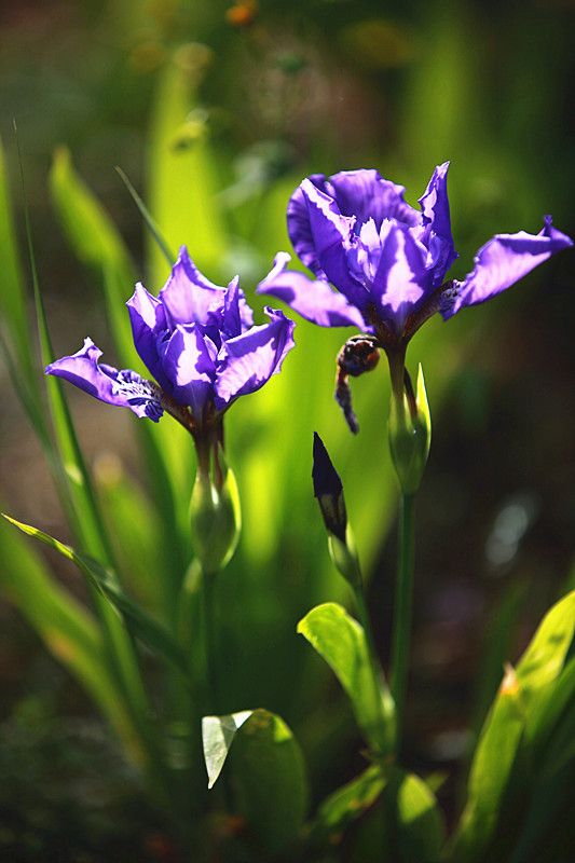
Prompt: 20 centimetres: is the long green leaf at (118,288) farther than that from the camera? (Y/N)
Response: Y

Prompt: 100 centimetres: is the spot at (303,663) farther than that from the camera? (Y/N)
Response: N

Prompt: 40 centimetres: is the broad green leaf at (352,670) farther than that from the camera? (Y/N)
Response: N

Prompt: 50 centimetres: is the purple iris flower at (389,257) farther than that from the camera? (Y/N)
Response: N

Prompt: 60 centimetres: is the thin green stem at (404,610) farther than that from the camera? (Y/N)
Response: N

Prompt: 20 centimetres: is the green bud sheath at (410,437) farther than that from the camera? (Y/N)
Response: Y

